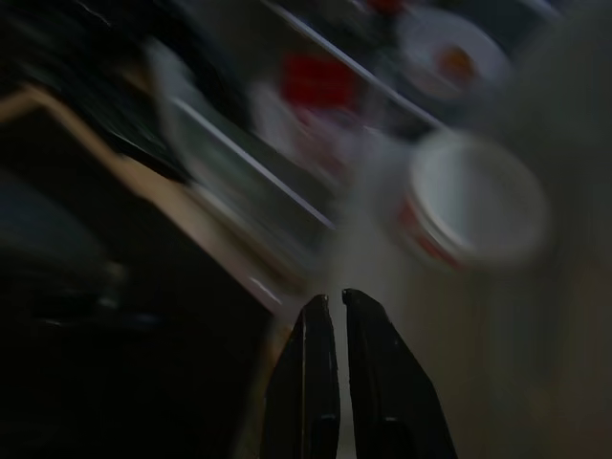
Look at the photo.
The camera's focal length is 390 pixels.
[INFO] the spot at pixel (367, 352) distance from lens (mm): 78
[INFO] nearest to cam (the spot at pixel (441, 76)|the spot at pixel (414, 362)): spot at pixel (414, 362)
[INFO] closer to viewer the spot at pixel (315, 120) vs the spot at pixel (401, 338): spot at pixel (401, 338)
